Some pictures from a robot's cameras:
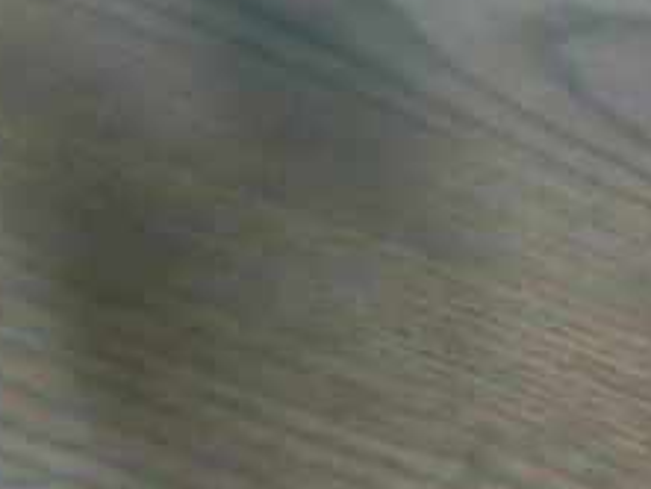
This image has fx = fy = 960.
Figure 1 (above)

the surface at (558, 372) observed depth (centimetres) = 35
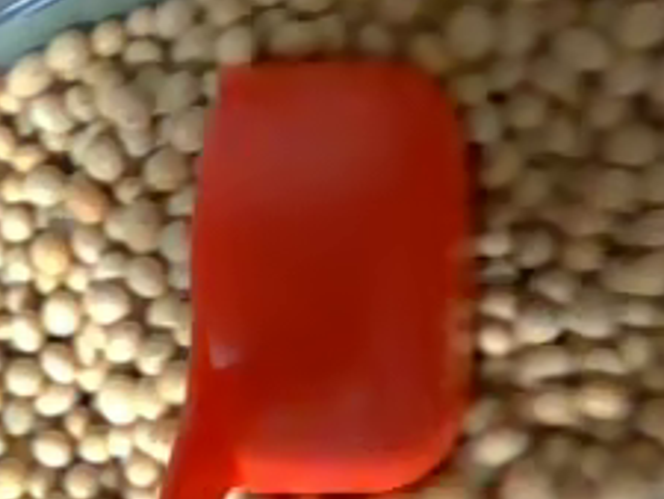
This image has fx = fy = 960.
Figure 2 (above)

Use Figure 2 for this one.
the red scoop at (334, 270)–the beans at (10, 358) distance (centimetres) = 6
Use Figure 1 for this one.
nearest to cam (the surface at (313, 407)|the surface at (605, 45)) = surface at (313, 407)
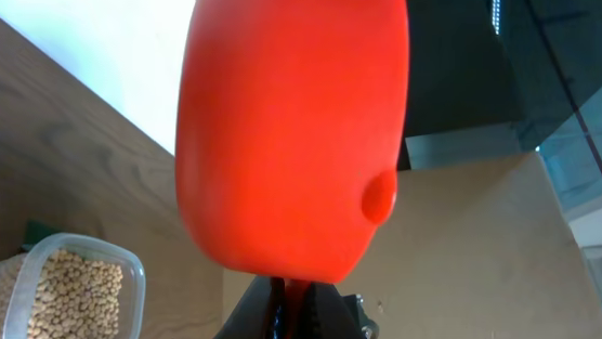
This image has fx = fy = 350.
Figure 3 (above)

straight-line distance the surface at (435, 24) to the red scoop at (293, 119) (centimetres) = 100
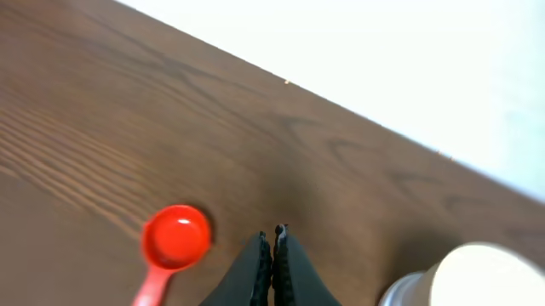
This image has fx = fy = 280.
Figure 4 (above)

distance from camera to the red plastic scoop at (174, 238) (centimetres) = 29
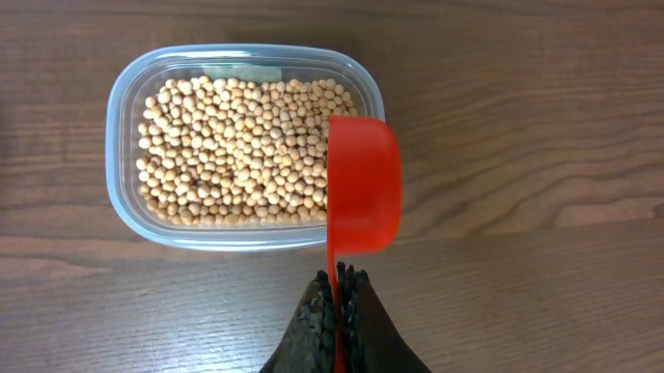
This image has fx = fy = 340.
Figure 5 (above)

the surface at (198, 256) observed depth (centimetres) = 26
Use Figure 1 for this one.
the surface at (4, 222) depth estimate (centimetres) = 32
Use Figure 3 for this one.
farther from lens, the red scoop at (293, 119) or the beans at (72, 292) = beans
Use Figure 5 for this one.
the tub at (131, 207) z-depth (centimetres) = 19
